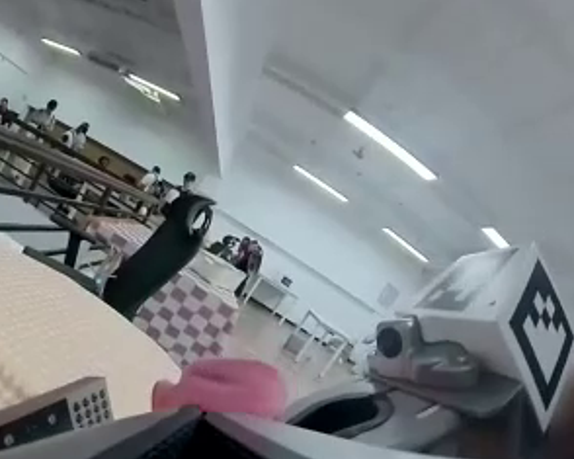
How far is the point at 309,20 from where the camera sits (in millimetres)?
3297

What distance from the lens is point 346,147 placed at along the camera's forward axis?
18.995ft

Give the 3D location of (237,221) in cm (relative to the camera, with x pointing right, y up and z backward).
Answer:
(-100.4, 17.1, -601.9)

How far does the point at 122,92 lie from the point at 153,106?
74.8 centimetres

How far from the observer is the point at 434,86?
3.393 m

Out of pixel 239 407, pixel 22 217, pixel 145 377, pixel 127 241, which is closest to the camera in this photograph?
pixel 239 407

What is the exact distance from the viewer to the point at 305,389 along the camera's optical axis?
11.359 feet

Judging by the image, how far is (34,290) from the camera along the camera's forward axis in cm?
46.9

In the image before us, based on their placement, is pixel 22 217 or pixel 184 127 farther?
pixel 184 127

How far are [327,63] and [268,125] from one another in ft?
8.518

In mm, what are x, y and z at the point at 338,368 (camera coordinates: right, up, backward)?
(1084, -2600, -5404)

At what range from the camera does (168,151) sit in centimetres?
555.6

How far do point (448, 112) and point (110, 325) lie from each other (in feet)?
14.035

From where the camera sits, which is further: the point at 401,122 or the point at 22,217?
the point at 401,122

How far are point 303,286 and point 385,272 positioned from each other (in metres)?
1.863

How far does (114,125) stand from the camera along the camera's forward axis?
524.0 cm

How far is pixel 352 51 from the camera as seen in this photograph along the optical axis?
352.8 cm

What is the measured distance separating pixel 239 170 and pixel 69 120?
3731 millimetres

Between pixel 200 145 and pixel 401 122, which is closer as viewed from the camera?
pixel 401 122

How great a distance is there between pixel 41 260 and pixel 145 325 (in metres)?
1.007

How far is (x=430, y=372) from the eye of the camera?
14.8cm

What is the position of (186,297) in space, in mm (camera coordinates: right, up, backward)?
(-564, -390, -1579)

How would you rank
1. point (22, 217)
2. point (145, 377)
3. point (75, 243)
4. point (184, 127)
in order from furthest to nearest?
point (184, 127) → point (22, 217) → point (75, 243) → point (145, 377)
